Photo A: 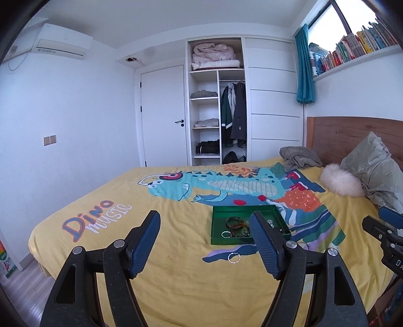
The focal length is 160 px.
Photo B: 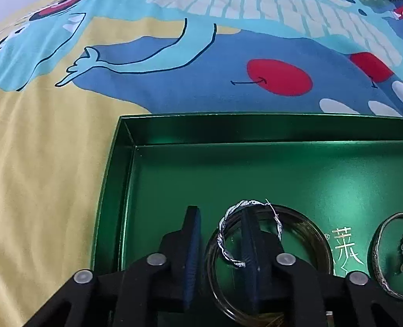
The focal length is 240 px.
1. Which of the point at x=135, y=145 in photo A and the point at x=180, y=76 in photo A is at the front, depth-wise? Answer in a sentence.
The point at x=180, y=76 in photo A is in front.
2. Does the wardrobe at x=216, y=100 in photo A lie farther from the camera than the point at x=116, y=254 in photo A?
Yes.
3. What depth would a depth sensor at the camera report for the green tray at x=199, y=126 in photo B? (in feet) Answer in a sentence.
The green tray at x=199, y=126 in photo B sits about 0.5 feet away.
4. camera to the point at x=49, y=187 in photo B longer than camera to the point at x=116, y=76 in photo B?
No.
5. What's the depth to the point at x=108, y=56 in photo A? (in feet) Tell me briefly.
4.9 feet or so.
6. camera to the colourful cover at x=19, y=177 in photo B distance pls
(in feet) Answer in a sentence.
Its depth is about 0.6 feet.
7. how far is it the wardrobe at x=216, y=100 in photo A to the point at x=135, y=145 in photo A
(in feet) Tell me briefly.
Estimated: 5.3 feet.
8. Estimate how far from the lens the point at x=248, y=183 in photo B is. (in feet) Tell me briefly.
About 0.5 feet.
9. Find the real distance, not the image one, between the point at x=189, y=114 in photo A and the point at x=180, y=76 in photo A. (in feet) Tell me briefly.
Just about 3.1 feet.
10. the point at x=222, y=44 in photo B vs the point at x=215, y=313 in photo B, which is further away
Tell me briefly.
The point at x=222, y=44 in photo B, by depth.
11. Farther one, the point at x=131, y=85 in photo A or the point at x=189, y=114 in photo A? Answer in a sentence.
The point at x=131, y=85 in photo A lies farther out.
